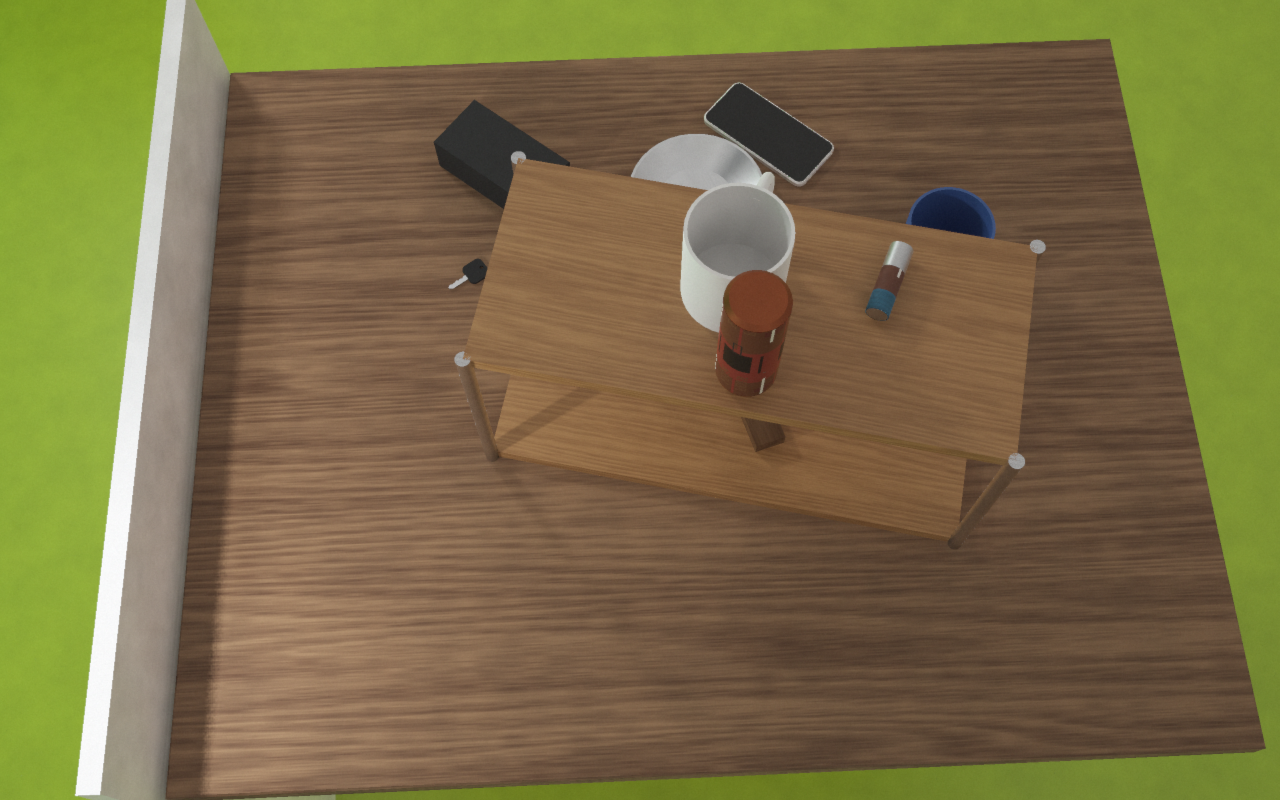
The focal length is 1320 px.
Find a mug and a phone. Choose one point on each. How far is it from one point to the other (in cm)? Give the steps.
Mug: pixel (732, 243), depth ~ 116.9 cm
Phone: pixel (768, 134), depth ~ 149.0 cm
Gap in the image plane ~ 17.3 cm
Depth gap = 149.0 - 116.9 = 32.1 cm
Total distance = sqrt(gap in the image plane**2 + depth gap**2) = sqrt(17.3**2 + 32.1**2) = 36.5 cm
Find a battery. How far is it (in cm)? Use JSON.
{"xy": [889, 281], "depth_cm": 113.5}
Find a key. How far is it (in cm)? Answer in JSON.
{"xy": [472, 273], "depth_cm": 142.9}
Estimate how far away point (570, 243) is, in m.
1.174
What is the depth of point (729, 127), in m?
1.494
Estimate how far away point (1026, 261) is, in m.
1.166
